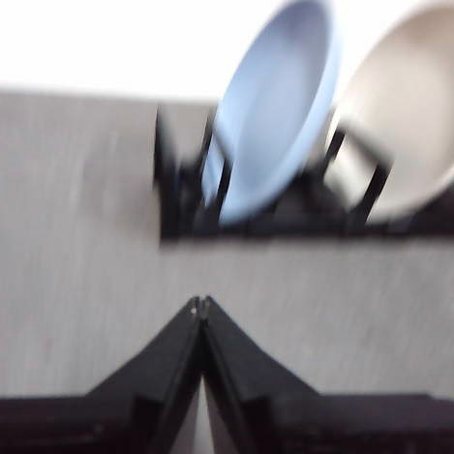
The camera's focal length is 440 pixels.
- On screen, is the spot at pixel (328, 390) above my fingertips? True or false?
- false
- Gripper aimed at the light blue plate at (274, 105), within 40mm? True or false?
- false
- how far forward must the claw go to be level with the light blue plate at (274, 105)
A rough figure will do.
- 33cm
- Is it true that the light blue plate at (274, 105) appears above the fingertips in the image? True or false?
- true
